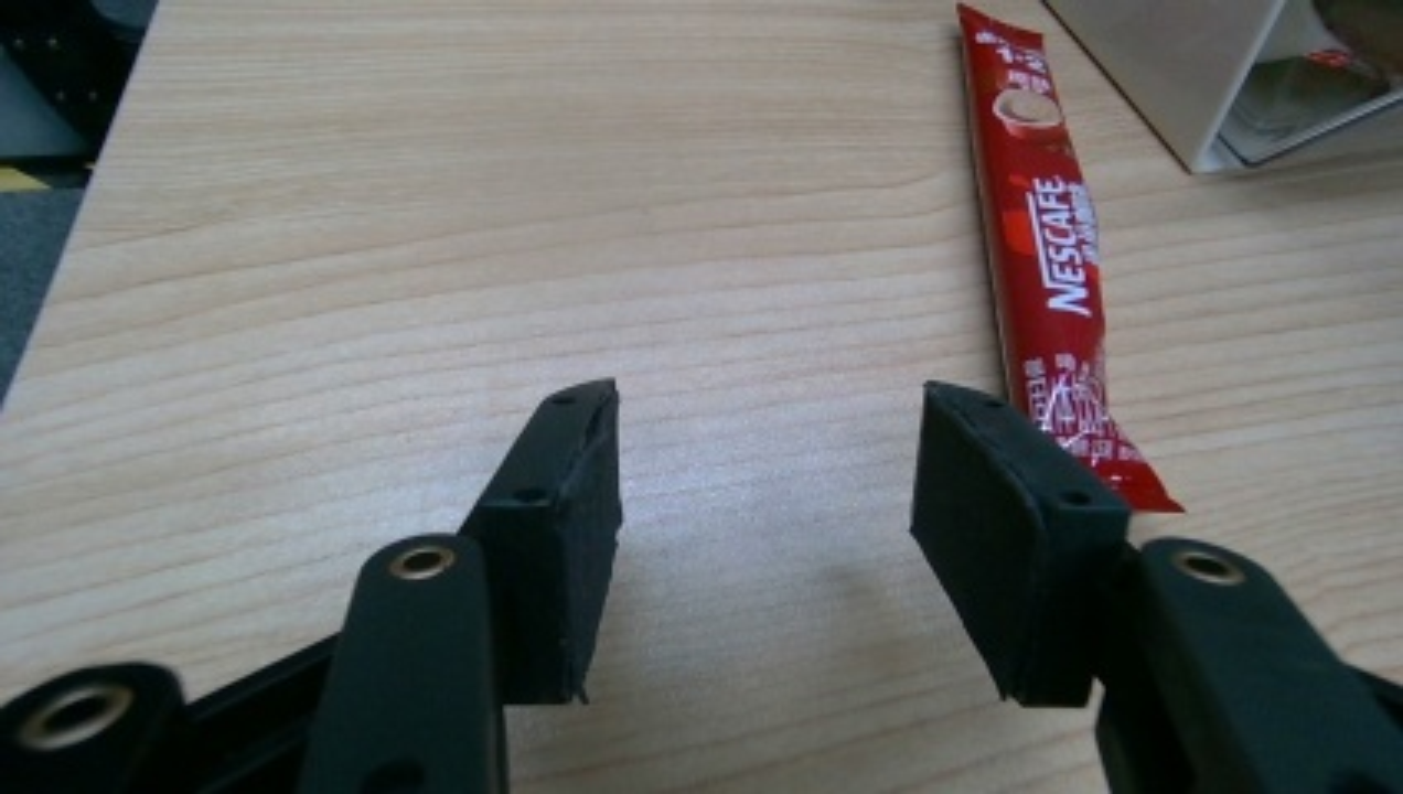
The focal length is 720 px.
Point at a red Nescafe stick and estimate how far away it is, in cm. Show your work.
Pixel: (1040, 216)
Opposite edges: (993, 280), (1095, 250)
Size in the image = √((1095 - 993)² + (280 - 250)²) = 106 px
Actual size ≈ 2.0 cm
Depth = focal length · actual size / size in the image = 720 · 2.0 / 106 = 13.6 cm
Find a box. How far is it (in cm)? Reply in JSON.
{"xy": [1259, 81], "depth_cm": 16.7}
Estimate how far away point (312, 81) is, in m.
0.17
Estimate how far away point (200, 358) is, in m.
0.13
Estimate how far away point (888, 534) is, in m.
0.12
